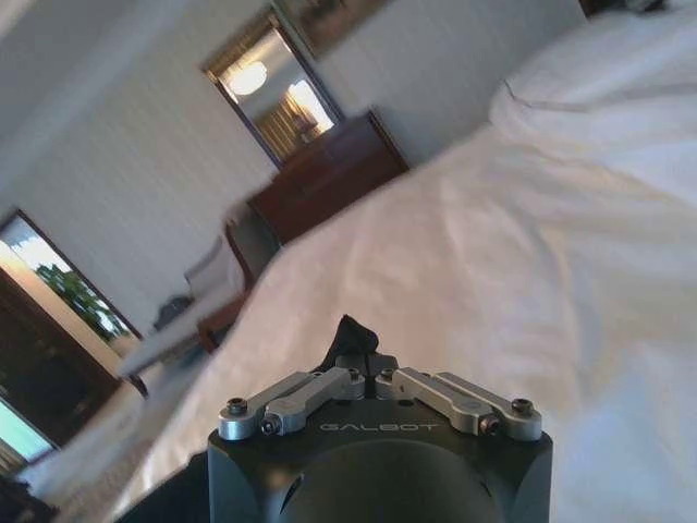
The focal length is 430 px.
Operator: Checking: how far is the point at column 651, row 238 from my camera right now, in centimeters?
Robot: 49.7 cm
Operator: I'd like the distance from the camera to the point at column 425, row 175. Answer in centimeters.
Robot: 142.4 cm
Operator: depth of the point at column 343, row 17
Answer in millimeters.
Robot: 3147 mm
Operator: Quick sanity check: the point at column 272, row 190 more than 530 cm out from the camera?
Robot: no
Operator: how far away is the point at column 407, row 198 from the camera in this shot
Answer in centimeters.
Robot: 128.8 cm
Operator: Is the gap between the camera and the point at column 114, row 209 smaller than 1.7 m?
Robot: no
